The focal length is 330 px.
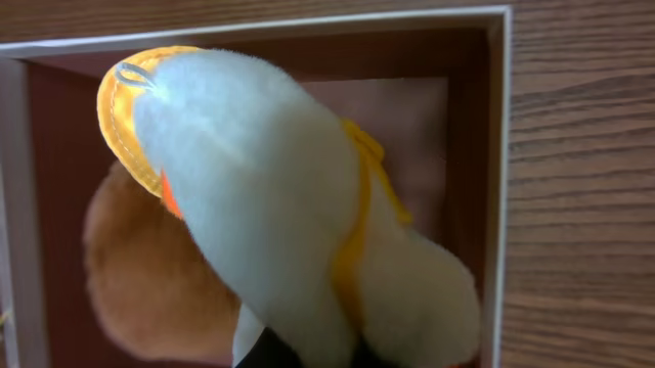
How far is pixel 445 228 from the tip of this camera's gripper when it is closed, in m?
0.112

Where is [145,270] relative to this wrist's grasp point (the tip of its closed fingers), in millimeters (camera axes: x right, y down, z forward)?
(-71, 0, 36)

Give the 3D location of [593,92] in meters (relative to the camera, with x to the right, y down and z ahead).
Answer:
(0.140, -0.047, 0.171)

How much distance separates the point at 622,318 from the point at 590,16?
0.161m

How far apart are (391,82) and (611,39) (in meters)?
0.111

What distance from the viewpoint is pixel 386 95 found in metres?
0.188

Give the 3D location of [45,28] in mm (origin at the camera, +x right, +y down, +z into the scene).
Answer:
(-191, -106, 225)

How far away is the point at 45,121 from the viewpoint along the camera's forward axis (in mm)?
145

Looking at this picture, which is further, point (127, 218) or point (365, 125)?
point (365, 125)

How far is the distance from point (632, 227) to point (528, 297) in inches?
2.54

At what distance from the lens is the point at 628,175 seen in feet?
0.564

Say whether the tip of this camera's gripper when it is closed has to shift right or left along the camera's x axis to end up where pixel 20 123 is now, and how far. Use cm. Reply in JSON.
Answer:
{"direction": "left", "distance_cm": 12.6}

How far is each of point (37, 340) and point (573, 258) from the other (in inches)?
10.50

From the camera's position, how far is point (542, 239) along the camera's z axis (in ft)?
0.598

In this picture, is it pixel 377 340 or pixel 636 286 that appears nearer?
pixel 377 340

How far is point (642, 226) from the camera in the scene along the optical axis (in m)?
0.173

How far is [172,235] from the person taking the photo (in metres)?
0.132

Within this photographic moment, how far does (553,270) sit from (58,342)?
0.252 metres

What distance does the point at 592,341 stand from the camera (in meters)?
0.183

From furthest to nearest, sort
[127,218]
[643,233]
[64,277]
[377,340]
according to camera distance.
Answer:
1. [643,233]
2. [64,277]
3. [127,218]
4. [377,340]

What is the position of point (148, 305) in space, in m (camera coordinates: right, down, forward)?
(-0.071, 0.049, 0.132)

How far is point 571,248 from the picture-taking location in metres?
0.180

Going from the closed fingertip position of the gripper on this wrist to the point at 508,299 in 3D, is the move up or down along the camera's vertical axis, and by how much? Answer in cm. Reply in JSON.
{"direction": "down", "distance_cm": 3.2}

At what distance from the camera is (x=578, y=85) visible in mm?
172

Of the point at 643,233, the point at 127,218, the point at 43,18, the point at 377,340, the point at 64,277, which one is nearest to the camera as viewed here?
the point at 377,340

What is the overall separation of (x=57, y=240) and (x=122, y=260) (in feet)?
0.152

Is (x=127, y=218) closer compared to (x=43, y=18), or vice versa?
(x=127, y=218)
